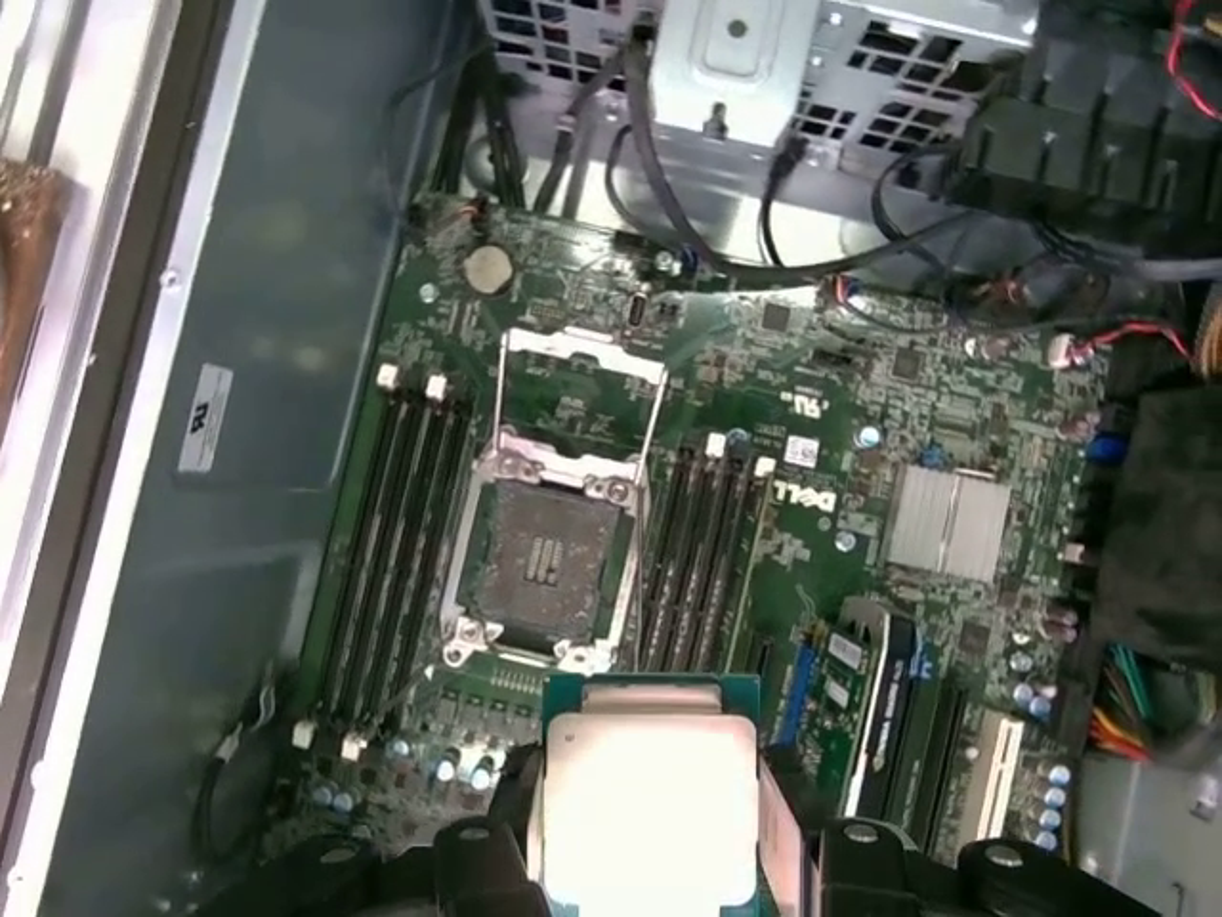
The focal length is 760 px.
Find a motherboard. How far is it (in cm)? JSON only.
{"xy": [625, 463], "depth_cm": 31.4}
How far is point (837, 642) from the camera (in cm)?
28.1
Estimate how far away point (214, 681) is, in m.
0.253
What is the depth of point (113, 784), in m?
0.199
